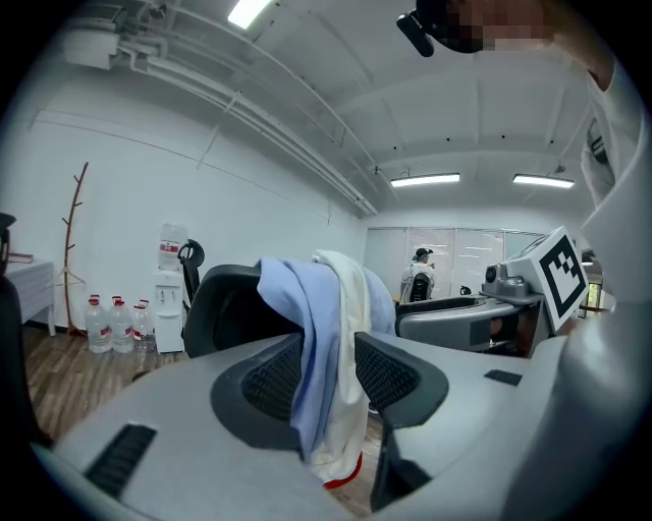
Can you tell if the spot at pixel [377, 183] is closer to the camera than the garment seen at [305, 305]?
no
